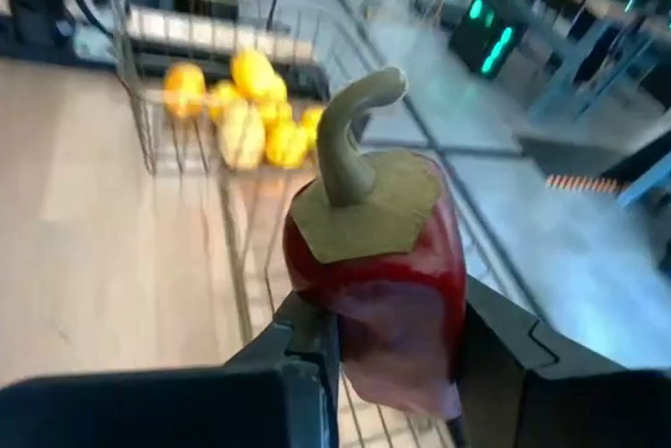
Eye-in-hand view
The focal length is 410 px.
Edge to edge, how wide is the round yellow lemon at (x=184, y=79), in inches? ~2 inches.
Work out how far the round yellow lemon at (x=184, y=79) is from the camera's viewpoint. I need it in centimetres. ~50 centimetres.
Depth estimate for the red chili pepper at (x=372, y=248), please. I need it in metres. ~0.08 metres.
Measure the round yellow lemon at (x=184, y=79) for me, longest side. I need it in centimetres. ~7 centimetres.
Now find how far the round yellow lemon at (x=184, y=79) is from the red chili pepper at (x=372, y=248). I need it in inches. ~20 inches.
